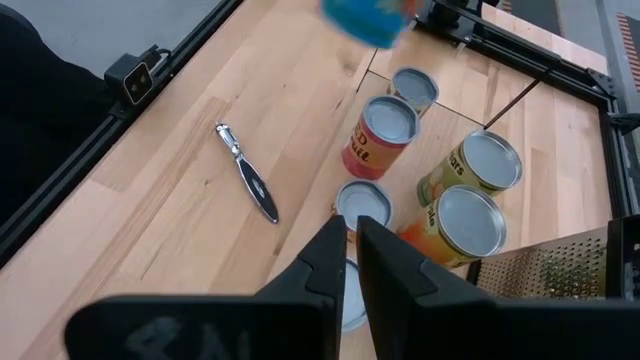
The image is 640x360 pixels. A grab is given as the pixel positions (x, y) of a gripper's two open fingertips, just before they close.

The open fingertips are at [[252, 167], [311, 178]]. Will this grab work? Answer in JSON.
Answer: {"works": false, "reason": "finger_hits_object"}

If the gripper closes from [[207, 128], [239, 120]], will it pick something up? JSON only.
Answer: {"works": false, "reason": "slips"}

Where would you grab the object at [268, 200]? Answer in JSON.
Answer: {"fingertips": [[231, 176], [259, 165]]}

